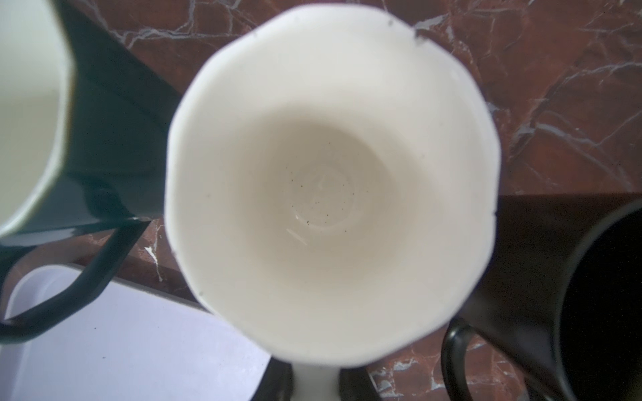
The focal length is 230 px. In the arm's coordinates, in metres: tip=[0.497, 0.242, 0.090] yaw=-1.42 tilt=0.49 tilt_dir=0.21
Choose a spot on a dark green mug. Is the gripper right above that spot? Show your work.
Dark green mug: at (104, 139)
Spot straight below the gripper: (310, 331)
Error right in the picture ≈ -0.059 m
Error up in the picture ≈ 0.067 m
Picture right, in the arm's axes = (cos(yaw), sin(yaw)) = (cos(-1.42), sin(-1.42)) = (0.150, -0.989)
Picture up, in the arm's axes = (-sin(yaw), cos(yaw)) = (0.989, 0.150)
Move = error right × picture right + error up × picture up = -0.059 × (0.150, -0.989) + 0.067 × (0.989, 0.150) = (0.057, 0.068) m
Target = tip + move = (0.497, 0.242) + (0.057, 0.068) = (0.554, 0.310) m
Distance to move = √(0.057² + 0.068²) = 0.089 m
Lined up (within 0.02 m)? 0.089 ≥ 0.02, so no
